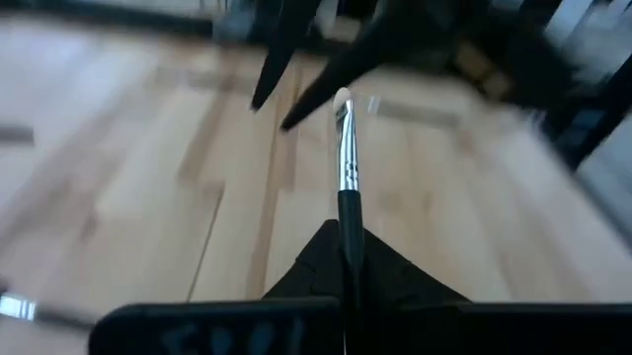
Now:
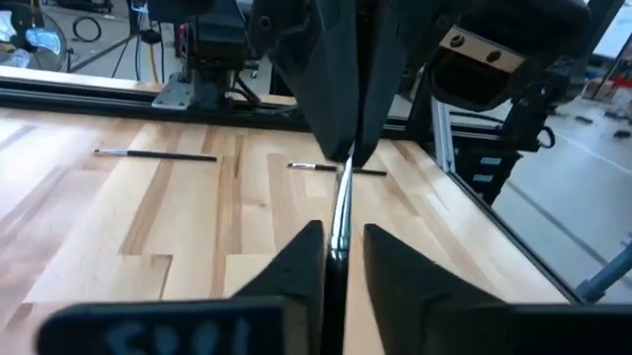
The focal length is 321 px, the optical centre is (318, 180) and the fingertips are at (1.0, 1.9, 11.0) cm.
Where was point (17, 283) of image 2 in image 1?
[86, 193]
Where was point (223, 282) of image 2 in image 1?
[273, 215]
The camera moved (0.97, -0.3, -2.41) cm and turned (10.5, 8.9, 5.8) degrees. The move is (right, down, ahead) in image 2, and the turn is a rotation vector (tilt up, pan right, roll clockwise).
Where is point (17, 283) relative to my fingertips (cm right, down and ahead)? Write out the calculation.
Same point in image 1: (86, 193)
Lens distortion: small
With the camera's turn undone = (86, 193) rotated by (-10.5, -8.9, -5.8) degrees = (-4, 290)
Shift in x = -4 - 17 = -21 px
Pixels from centre = -4 - 318 = -322 px
Depth = (focal length * move right - pixels from centre * move ahead) / shift = (321 * 0.97 - (-322) * (-2.41)) / (-21) = (311.37 - 776.02) / (-21) = -464.65 / (-21) = 22.1 cm
Right of the camera: about -21.0 cm
Down from the camera: about 7.2 cm
From the fingertips = (right, down, depth) - fingertips = (-21.0, 7.2, 22.1) - (1.0, 1.9, 11.0) = (-22.0, 5.3, 11.1) cm
Between the fingers? no
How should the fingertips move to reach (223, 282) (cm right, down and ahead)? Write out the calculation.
Same point in image 1: (273, 215)
Lens distortion: small
With the camera's turn undone = (273, 215) rotated by (-10.5, -8.9, -5.8) degrees = (225, 286)
Shift in y = 286 - 282 = 4 px, too small to triangulate
Depth: about 25.6 cm
Right of the camera = (x - centre x) * depth / focal length = (223 - 318) * 25.6 / 321 = -7.6 cm
Down from the camera = (y - centre y) * depth / focal length = (282 - 180) * 25.6 / 321 = 8.1 cm
From the fingertips = (right, down, depth) - fingertips = (-7.6, 8.1, 25.6) - (1.0, 1.9, 11.0) = (-8.6, 6.2, 14.6) cm
Between the fingers? no
